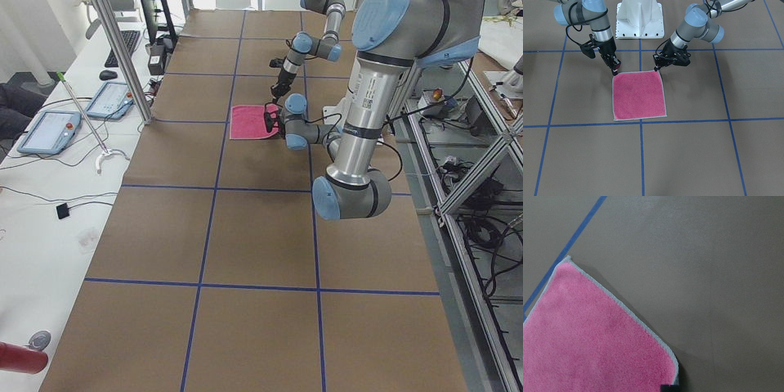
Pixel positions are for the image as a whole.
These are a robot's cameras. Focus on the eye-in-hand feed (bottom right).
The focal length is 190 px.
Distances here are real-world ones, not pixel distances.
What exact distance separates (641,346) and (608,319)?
0.05 meters

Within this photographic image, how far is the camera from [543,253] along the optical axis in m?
0.29

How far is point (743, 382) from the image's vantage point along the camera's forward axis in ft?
0.55

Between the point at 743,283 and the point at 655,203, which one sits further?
the point at 655,203

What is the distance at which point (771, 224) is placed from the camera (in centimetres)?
17.5

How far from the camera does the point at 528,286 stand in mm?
292

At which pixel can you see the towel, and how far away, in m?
(592, 347), 0.225 m

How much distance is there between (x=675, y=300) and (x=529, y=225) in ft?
0.94

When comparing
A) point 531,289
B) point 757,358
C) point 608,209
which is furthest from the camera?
point 531,289

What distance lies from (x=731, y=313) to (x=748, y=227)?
85mm

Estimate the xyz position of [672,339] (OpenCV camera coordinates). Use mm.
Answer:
(20, 48, 195)

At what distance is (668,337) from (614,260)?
0.381 ft

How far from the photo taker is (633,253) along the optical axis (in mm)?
228

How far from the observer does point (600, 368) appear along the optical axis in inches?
8.54

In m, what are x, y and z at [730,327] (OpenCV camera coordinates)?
(0.072, 0.032, 0.176)

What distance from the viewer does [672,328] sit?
197 millimetres

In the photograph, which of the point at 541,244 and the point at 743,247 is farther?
the point at 541,244

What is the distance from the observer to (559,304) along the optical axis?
25.6 cm
